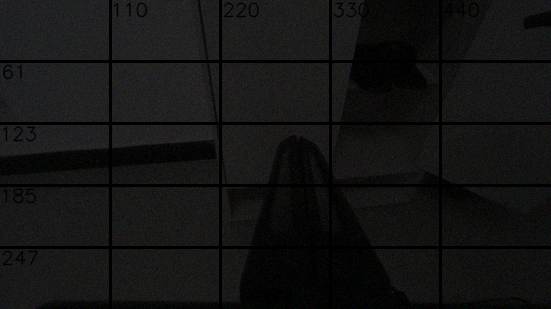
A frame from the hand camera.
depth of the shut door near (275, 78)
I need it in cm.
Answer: 49.7 cm.
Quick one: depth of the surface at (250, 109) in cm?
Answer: 52.8 cm.
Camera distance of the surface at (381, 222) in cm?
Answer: 76.9 cm.
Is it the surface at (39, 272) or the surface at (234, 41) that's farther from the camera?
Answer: The surface at (39, 272).
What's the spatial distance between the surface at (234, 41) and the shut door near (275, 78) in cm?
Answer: 9.6 cm.
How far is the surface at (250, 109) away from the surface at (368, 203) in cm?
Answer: 46.3 cm.
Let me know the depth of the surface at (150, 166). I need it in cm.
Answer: 87.7 cm.
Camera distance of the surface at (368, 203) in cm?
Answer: 79.1 cm.
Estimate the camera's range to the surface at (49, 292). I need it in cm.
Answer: 63.8 cm.
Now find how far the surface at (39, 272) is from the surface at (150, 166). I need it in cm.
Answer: 37.1 cm.
